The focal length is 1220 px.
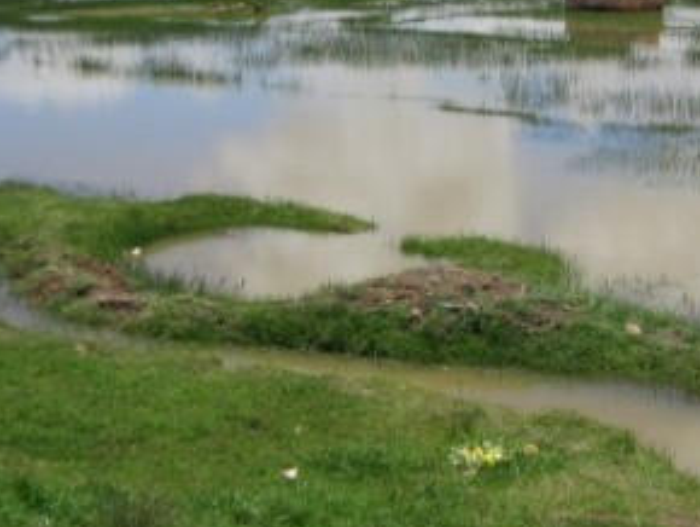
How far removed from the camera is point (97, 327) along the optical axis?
12375 millimetres

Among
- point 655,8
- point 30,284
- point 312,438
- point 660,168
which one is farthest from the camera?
point 655,8

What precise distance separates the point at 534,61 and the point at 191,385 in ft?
67.6

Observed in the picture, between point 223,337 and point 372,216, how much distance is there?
453 centimetres

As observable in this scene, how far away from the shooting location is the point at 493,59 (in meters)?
29.4

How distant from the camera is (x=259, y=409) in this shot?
31.5 ft

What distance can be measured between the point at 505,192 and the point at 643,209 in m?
2.08

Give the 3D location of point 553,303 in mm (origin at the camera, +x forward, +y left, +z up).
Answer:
(11550, -1934, -377)

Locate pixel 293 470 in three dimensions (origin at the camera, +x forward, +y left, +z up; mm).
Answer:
(8510, 365, -1372)

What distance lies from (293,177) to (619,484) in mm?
10719

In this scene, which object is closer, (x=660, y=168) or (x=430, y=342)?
(x=430, y=342)

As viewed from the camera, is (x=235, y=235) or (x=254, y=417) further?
(x=235, y=235)

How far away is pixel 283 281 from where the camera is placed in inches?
533

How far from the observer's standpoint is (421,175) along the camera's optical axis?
18112 millimetres

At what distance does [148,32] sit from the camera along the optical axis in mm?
36967

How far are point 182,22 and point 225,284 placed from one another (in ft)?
90.7

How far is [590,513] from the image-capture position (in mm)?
7657

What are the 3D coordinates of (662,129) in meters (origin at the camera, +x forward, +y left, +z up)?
(20.36, -5.33, 2.27)

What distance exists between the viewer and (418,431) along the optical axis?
915 centimetres

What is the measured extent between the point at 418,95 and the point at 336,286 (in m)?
13.1

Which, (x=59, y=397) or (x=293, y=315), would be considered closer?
(x=59, y=397)

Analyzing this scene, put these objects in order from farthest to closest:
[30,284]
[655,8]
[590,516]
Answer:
[655,8], [30,284], [590,516]

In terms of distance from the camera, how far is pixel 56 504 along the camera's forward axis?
7421mm
